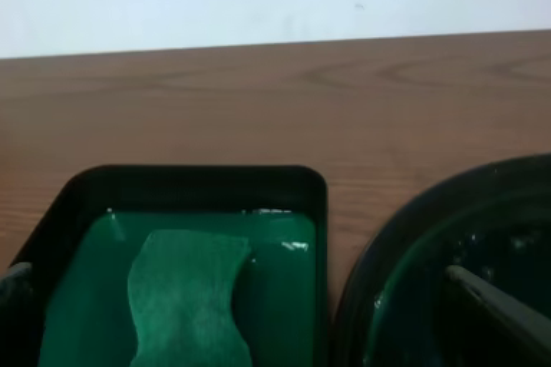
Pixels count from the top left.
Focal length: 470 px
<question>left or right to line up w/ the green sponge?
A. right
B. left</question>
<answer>B</answer>
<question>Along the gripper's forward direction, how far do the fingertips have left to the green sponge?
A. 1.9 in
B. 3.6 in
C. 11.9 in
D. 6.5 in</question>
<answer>B</answer>
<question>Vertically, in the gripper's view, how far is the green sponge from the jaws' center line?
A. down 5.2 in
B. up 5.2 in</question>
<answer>A</answer>
